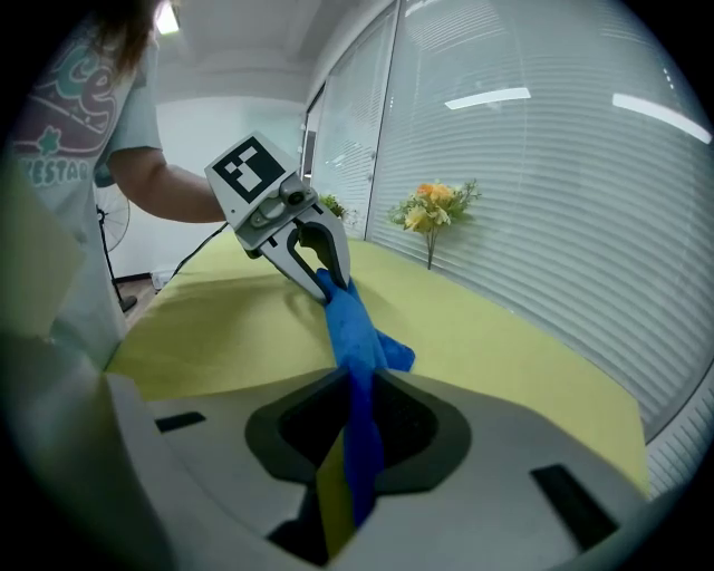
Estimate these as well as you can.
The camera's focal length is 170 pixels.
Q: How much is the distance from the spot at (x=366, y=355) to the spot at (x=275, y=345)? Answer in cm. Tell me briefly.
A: Roughly 9 cm in a straight line.
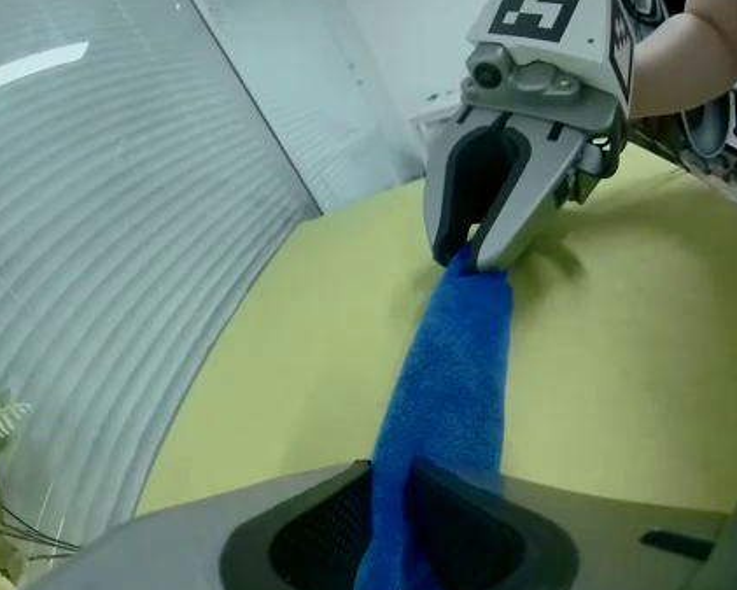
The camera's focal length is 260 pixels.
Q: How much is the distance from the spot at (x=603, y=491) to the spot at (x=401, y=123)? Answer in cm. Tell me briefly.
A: Roughly 242 cm in a straight line.
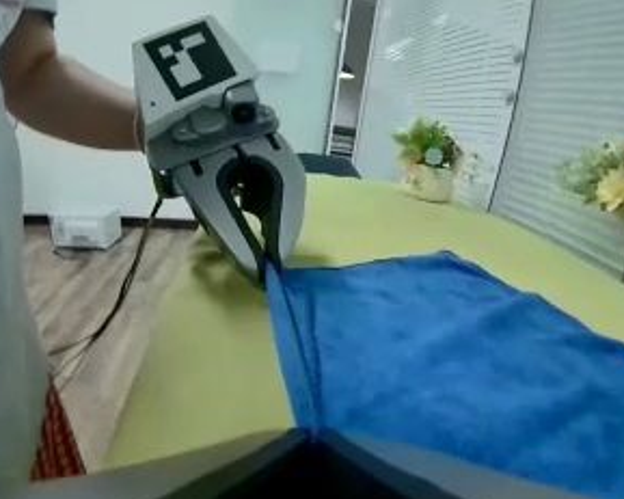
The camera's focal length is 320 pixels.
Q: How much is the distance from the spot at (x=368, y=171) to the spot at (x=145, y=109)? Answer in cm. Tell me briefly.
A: Roughly 139 cm in a straight line.
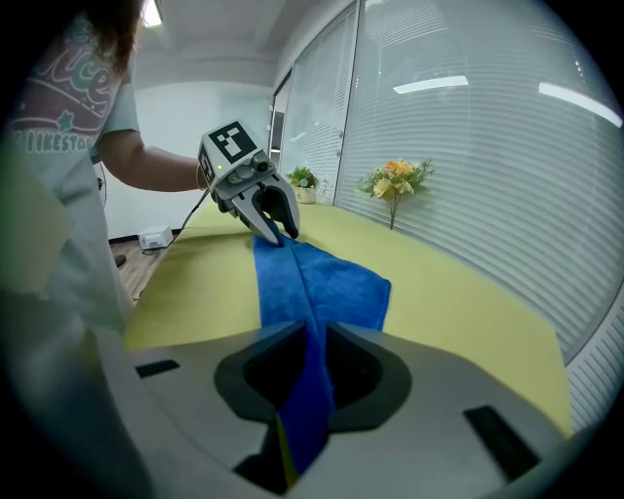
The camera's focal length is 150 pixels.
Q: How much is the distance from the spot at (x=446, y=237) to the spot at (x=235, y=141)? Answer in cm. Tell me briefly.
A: Roughly 53 cm in a straight line.
